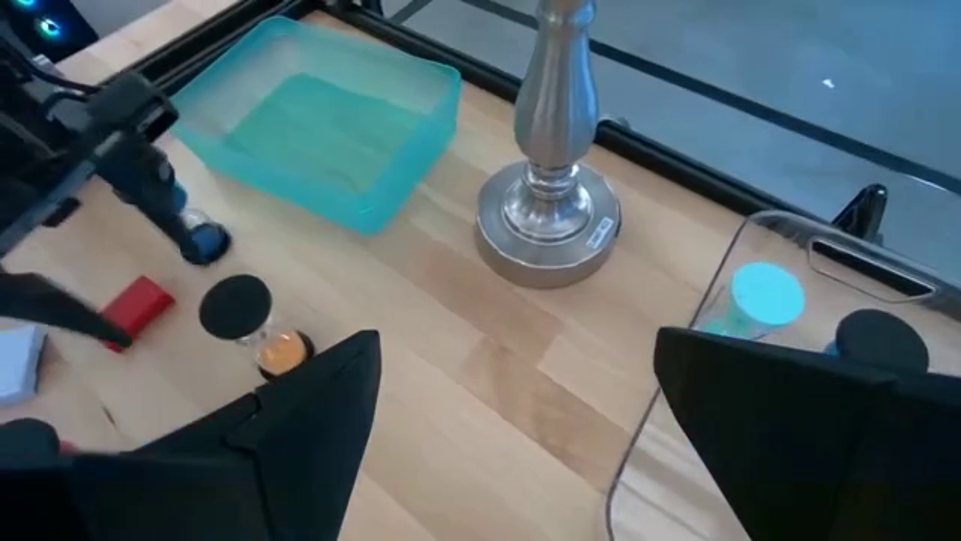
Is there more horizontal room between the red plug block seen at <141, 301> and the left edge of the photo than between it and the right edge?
no
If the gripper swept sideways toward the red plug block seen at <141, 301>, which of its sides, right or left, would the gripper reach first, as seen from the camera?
right
